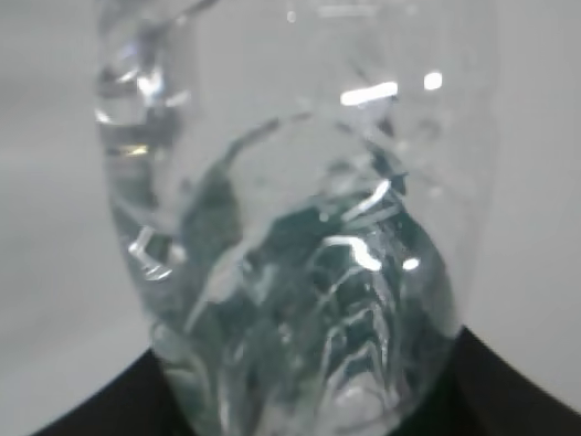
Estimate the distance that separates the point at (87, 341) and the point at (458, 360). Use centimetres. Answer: roughly 26.1 centimetres
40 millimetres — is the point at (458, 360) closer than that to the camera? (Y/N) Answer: N
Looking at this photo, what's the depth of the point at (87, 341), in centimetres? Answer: roughly 30.5 centimetres
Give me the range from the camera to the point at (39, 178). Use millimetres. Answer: roughly 278 millimetres
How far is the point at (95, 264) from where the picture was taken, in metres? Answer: roughly 0.306 metres
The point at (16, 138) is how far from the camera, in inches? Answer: roughly 10.6 inches
